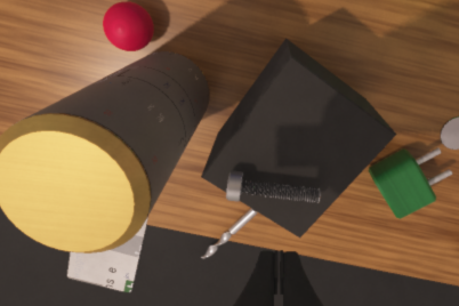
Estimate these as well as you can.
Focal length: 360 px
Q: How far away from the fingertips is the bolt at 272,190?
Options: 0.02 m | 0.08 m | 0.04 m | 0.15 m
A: 0.04 m
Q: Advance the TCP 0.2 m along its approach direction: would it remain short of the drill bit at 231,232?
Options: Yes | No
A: No
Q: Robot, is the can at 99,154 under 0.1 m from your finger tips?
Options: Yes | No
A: Yes
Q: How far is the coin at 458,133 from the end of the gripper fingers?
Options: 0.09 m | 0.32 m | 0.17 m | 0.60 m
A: 0.17 m
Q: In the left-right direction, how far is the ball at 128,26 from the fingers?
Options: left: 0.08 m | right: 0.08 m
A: left: 0.08 m
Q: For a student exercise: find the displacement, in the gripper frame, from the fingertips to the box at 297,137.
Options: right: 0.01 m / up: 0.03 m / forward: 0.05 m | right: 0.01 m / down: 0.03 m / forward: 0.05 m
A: right: 0.01 m / up: 0.03 m / forward: 0.05 m
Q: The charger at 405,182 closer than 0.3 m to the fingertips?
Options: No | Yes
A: Yes
